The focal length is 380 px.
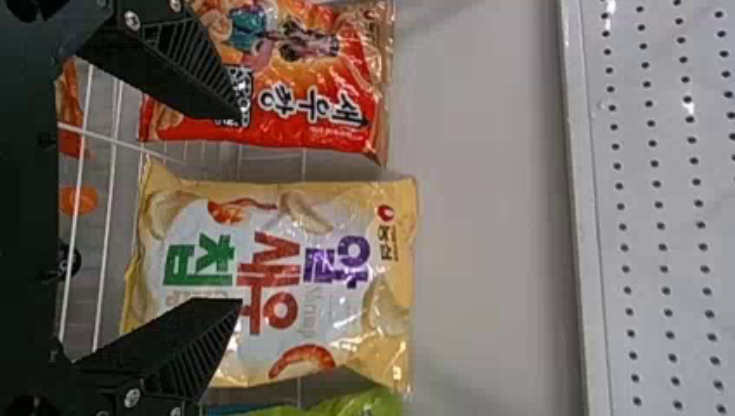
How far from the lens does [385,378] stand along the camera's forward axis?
1.039 ft

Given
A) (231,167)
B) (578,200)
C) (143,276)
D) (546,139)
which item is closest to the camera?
(143,276)

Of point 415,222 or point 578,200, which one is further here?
point 415,222

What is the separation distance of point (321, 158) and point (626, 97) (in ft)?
0.903

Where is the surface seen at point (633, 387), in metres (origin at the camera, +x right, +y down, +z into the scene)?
(0.193, 0.134, 0.276)

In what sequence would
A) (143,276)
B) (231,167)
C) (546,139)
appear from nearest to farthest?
(143,276) → (546,139) → (231,167)

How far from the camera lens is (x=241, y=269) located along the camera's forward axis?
285 mm

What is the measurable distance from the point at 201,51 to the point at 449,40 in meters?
0.288

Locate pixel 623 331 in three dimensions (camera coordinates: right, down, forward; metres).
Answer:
(0.189, 0.095, 0.282)

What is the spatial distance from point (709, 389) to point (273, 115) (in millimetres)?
390

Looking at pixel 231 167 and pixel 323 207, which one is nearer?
pixel 323 207

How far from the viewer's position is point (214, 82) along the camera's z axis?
0.473ft

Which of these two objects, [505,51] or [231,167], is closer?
[505,51]

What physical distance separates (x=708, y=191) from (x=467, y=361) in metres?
0.228

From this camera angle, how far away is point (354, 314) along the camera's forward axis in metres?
0.302

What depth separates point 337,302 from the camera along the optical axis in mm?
299

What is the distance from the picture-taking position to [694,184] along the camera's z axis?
0.928 feet

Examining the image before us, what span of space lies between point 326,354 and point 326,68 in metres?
0.244

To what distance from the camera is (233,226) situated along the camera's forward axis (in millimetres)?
302

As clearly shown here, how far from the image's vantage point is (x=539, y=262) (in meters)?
0.322

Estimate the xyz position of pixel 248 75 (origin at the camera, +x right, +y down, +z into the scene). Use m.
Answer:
(-0.106, -0.111, 0.319)

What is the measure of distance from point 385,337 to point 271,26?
0.290 meters

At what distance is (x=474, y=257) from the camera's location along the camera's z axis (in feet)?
1.111
